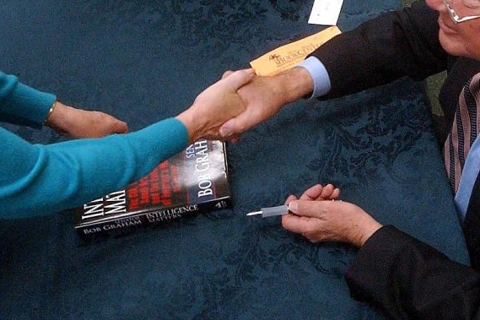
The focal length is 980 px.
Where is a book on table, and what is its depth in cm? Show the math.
Position in the image: (164, 192)
Endpoints: (75, 229), (227, 166)
Size in pixels = √((227 − 75)² + (229 − 166)²) = 165 px
Physical size ≈ 23.2 cm
Depth = focal length × physical size / size in pixels = 980 × 23.2 / 165 = 137.8 cm
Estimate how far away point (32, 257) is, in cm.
135.9
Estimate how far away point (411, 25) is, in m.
1.531
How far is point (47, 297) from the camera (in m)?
1.327
